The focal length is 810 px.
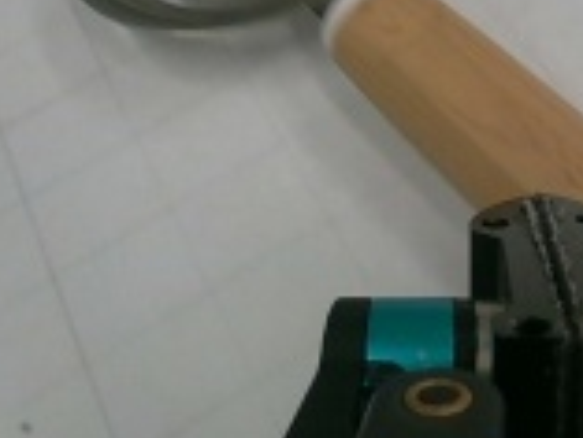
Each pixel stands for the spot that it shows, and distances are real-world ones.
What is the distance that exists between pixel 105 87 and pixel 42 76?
1.6 cm

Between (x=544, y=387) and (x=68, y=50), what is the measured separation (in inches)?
5.62

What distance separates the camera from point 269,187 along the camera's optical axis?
151 mm

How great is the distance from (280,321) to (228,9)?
0.07 meters

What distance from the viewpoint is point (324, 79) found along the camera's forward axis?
15.8 centimetres

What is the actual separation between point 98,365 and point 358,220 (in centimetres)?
5.0

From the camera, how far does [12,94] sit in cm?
18.2

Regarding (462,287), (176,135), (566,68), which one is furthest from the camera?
(176,135)

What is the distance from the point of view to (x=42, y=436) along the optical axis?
14.2 cm

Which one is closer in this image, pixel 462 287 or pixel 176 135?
pixel 462 287

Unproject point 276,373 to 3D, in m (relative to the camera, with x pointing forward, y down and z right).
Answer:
(0.133, 0.025, -0.002)

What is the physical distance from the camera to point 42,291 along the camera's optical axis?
156 mm

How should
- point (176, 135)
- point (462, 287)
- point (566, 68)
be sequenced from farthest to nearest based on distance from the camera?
point (176, 135)
point (566, 68)
point (462, 287)

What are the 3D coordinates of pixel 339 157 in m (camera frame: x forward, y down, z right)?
(0.149, -0.011, 0.009)

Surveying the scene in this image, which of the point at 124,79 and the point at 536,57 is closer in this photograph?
the point at 536,57

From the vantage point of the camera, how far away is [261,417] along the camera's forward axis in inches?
5.06

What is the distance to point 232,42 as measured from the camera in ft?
0.56

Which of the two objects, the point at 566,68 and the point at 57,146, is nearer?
the point at 566,68

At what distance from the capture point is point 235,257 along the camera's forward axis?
14.6cm

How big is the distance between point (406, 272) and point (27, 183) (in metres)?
0.08

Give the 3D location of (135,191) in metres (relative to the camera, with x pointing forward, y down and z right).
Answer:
(0.160, -0.005, -0.028)

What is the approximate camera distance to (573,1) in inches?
5.85

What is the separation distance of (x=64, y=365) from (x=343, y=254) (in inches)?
2.01
